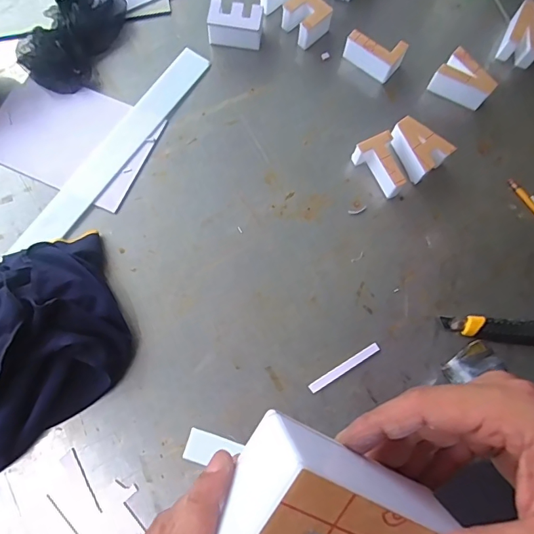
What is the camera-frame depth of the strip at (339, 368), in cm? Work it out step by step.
Edge pixels: (309, 390), (378, 345)
Actual size across the line of sight ≈ 11.0 cm
Size in pixels = √((378 - 309)² + (390 - 345)²) = 82 px
Focal length ≈ 440 px
Distance from the camera = focal length × actual size / size in pixels = 440 × 11.0 / 82 = 59.0 cm
